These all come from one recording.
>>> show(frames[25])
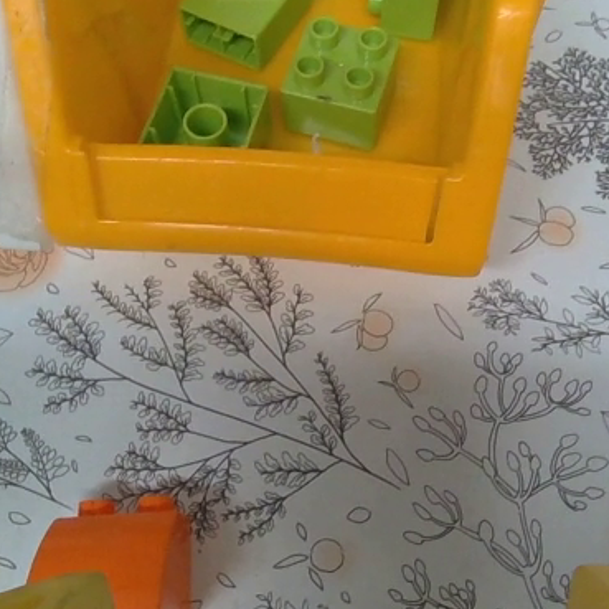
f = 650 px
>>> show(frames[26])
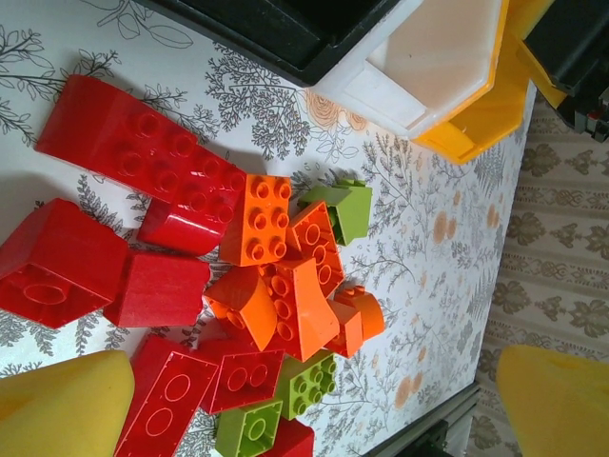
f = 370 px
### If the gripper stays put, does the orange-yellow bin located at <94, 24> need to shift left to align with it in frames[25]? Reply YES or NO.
NO.

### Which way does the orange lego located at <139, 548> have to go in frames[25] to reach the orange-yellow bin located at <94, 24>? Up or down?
Up.

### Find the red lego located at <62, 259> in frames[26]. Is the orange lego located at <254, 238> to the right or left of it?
Right.

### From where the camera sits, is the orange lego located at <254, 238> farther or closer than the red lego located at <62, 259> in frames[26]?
Farther.

